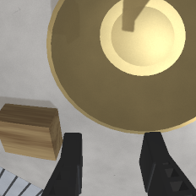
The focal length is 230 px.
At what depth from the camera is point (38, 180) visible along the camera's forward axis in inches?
11.97

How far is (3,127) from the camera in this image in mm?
207

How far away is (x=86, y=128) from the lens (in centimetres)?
22.8

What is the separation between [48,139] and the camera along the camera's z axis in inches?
8.06

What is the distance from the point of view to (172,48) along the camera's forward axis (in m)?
0.163

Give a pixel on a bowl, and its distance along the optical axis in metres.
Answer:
(143, 43), 0.165 metres

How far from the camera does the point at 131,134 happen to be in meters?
0.225

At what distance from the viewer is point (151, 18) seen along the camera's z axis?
152 mm

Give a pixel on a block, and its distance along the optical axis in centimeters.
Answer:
[30,131], 20.3 centimeters
